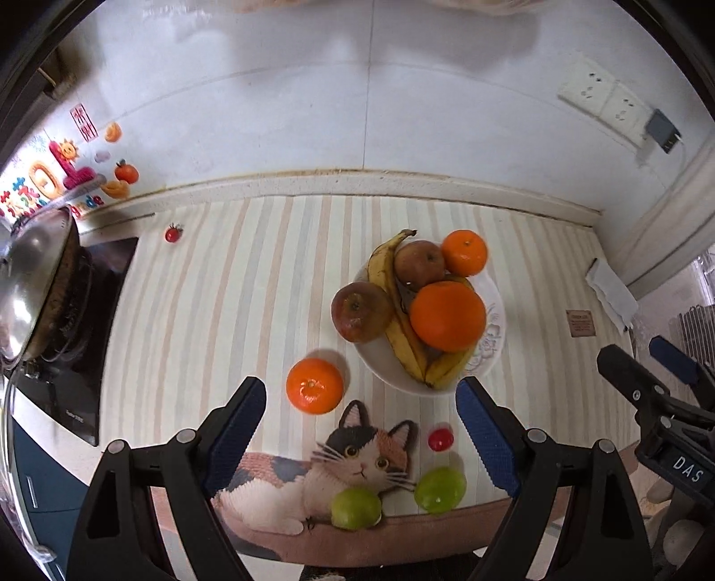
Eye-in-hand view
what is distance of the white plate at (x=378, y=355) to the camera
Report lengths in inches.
About 12.4 inches.
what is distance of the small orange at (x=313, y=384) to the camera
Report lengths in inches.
About 10.7 inches.
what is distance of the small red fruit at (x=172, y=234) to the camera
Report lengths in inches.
About 15.2 inches.
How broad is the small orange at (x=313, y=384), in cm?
About 6.2 centimeters.
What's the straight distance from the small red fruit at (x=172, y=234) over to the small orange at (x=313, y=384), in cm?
About 36.3 centimeters.
